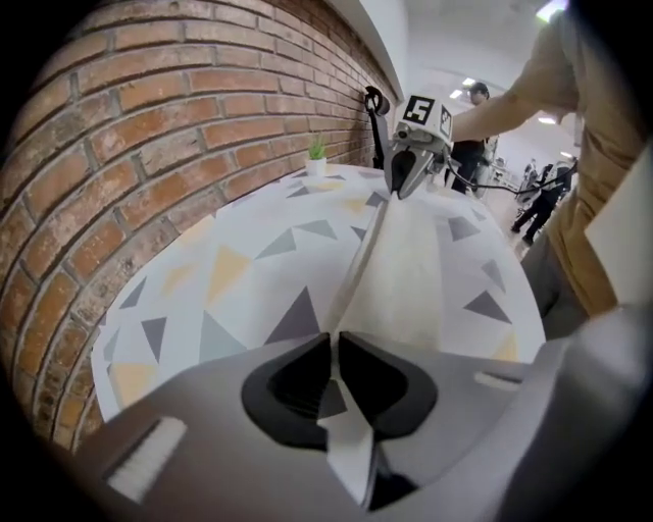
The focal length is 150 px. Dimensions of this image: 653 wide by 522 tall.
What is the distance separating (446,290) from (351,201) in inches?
9.42

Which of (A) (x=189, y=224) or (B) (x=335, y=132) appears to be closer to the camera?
(A) (x=189, y=224)

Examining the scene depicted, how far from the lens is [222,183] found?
27.0cm

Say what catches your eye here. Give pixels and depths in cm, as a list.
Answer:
- towel (408,270): 16.0 cm

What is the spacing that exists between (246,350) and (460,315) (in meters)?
0.218

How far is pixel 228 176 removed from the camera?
0.898 ft

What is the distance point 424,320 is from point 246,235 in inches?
10.61

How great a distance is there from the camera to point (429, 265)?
174 millimetres

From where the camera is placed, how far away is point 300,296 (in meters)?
0.156

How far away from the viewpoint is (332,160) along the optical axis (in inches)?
24.98

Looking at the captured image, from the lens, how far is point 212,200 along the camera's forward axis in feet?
0.864

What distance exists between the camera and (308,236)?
227mm

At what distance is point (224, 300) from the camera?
0.493 feet

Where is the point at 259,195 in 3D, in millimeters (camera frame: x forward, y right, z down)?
(341, -169, -158)

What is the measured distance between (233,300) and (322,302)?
100 millimetres

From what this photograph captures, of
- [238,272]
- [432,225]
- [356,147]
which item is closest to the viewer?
[238,272]

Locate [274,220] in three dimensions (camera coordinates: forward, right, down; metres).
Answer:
(0.259, -0.095, -0.069)

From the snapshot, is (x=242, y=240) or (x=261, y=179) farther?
(x=261, y=179)
